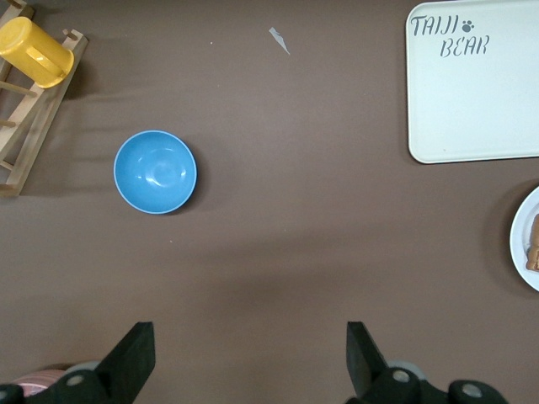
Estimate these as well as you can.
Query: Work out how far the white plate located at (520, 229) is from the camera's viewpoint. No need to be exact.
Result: 56 centimeters
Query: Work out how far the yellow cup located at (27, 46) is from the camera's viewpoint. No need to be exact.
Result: 44 centimeters
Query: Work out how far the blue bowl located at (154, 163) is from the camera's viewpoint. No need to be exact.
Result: 56 centimeters
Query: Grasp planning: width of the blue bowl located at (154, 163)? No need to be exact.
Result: 13 centimeters
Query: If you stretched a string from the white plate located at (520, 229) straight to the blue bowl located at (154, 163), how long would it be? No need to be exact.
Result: 64 centimeters
